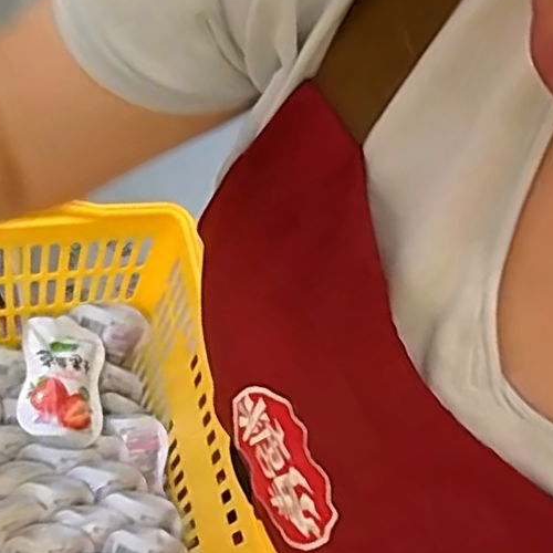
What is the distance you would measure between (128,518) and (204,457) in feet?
0.362

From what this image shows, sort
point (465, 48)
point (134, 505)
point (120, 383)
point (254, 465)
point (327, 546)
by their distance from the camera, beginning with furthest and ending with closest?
1. point (120, 383)
2. point (134, 505)
3. point (254, 465)
4. point (327, 546)
5. point (465, 48)

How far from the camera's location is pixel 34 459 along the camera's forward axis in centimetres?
58.3

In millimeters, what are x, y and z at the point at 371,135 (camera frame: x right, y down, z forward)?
(30, -47, 243)

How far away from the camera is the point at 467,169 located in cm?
21.9

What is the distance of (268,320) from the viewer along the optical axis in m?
0.292

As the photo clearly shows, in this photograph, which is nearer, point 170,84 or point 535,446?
point 535,446

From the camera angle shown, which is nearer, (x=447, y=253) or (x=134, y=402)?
(x=447, y=253)

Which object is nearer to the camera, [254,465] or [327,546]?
[327,546]

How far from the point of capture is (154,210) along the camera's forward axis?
0.577 m

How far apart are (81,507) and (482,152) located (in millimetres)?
497

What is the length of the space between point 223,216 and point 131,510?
0.386 m

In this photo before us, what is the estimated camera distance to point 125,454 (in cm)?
62.5

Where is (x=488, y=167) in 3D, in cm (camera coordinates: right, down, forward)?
(6.0, -3.1, 21.5)

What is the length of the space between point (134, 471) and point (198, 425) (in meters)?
0.116

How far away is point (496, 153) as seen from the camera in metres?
0.213

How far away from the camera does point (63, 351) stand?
0.627 m

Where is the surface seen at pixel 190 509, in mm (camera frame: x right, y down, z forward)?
(-77, 208, 594)

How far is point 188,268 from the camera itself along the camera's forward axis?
1.948 feet

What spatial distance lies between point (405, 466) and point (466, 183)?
10.0 centimetres

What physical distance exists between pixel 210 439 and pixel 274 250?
29.5 centimetres

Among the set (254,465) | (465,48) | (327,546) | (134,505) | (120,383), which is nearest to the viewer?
(465,48)

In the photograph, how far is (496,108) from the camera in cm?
21.0
